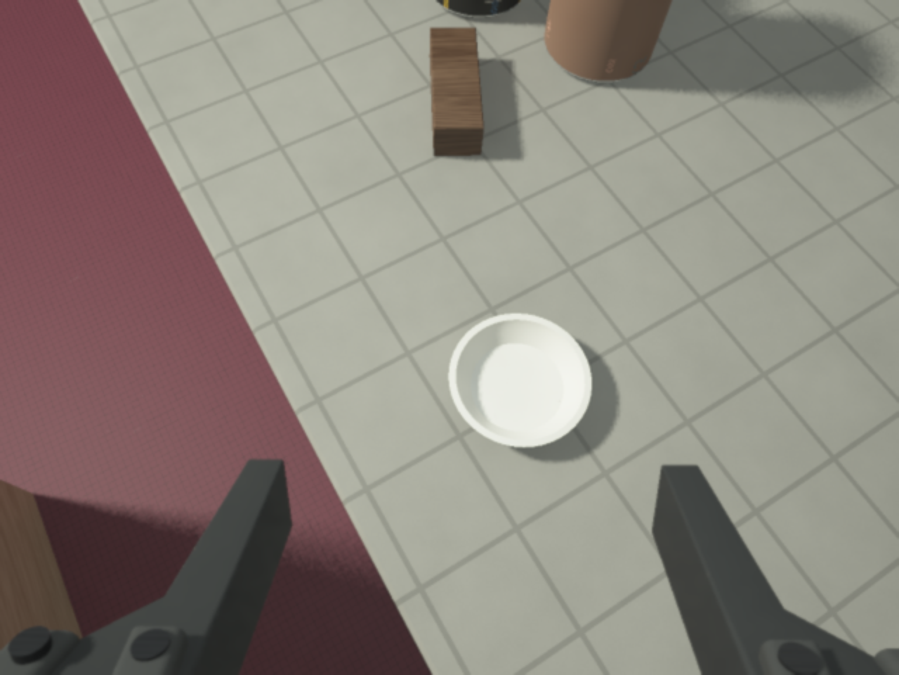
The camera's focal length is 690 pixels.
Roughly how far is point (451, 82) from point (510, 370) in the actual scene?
about 16.5 cm
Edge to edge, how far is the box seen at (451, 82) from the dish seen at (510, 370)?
about 10.6 cm
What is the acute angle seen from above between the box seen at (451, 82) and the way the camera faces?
about 7°
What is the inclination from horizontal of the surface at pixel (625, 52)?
about 90°
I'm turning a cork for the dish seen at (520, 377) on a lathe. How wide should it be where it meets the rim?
about 5.8 cm
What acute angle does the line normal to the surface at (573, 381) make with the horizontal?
about 36°
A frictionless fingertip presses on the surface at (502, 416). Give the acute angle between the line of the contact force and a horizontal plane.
about 89°
